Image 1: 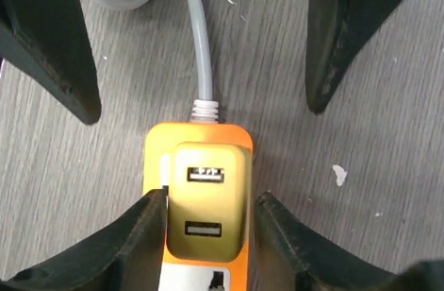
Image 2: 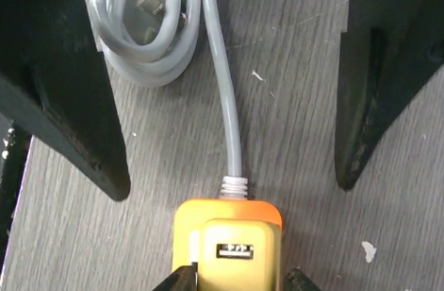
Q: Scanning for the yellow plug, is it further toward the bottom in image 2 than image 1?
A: yes
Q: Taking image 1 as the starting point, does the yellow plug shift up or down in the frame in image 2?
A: down
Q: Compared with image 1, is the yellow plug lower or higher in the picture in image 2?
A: lower
